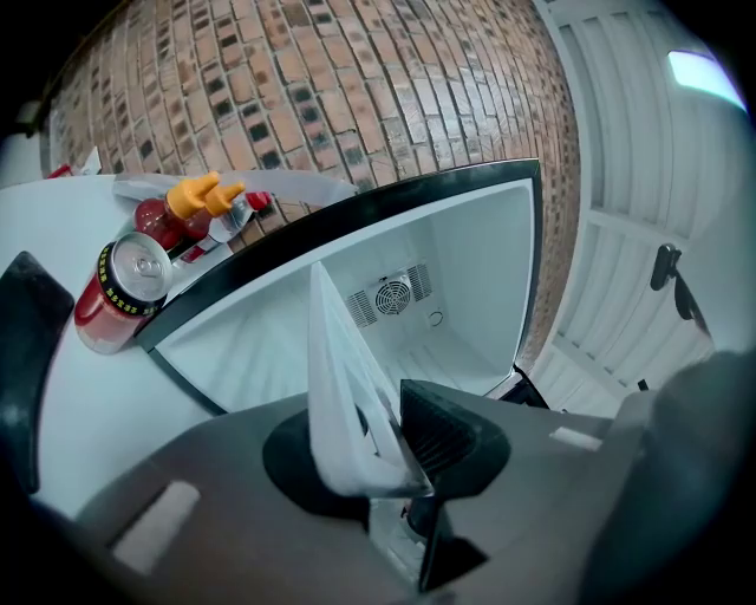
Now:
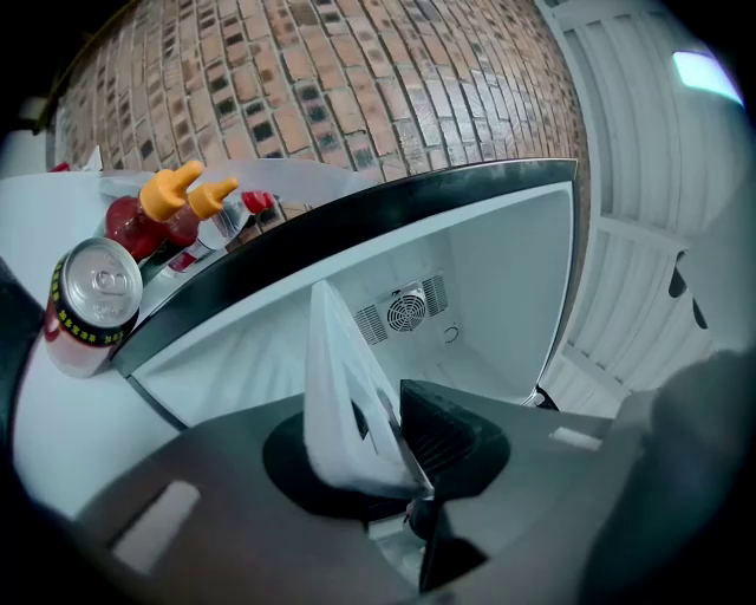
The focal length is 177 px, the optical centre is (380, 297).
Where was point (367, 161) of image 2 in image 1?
[357, 158]
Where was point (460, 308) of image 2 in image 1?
[443, 294]
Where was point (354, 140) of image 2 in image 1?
[345, 138]
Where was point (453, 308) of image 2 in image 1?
[436, 294]
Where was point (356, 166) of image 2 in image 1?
[346, 163]
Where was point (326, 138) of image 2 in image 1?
[319, 138]
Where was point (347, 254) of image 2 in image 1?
[334, 244]
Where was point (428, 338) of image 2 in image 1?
[414, 322]
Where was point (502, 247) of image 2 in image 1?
[475, 237]
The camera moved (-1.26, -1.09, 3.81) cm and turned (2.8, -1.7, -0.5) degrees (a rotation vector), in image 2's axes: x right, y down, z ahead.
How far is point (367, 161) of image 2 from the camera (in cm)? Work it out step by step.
Same point in image 1: (357, 158)
Lens distortion: too large to triangulate
Estimated depth ≈ 33.6 cm
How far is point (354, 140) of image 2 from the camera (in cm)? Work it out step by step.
Same point in image 1: (345, 138)
Lens distortion: too large to triangulate
Estimated depth ≈ 30.8 cm
